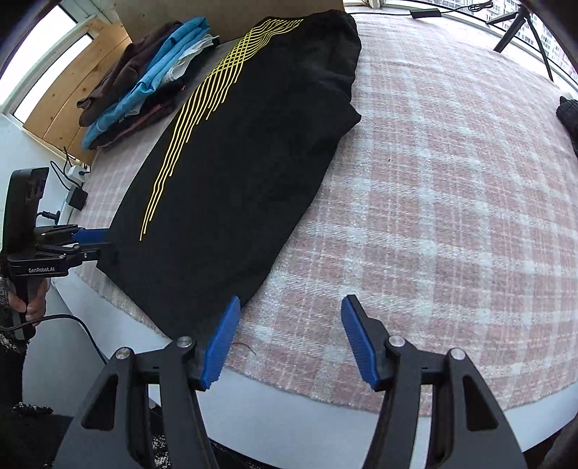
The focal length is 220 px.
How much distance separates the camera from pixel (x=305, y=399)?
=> It's roughly 4.9 in from the lens.
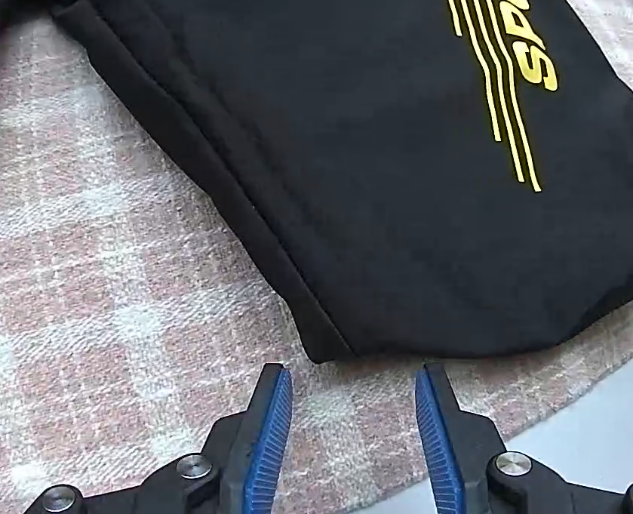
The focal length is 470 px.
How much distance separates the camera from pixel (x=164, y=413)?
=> It's roughly 5.0 in from the lens.
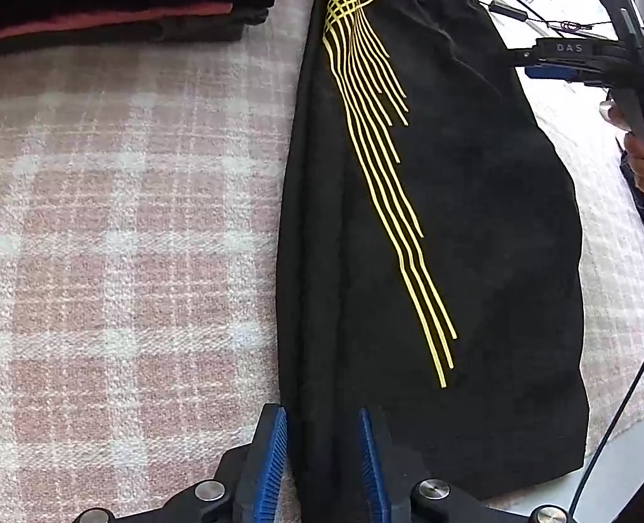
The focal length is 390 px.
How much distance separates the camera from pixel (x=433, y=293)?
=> It's roughly 7.5 in from the lens.
